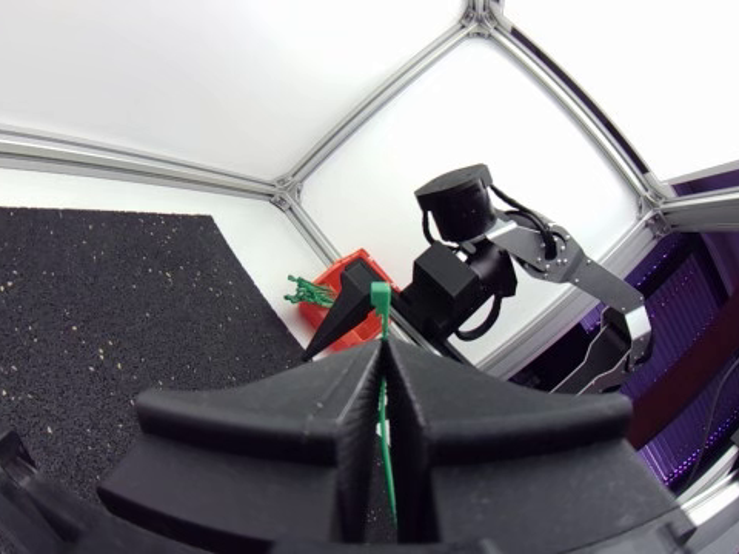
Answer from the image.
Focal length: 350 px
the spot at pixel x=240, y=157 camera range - 0.708 m.
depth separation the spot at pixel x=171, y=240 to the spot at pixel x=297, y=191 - 0.484 m.
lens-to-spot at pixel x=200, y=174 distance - 0.594 m.
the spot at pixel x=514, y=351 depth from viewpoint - 0.803 m.
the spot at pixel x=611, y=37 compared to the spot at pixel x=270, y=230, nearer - The spot at pixel x=611, y=37.
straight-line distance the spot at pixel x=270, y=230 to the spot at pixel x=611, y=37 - 0.854 m.
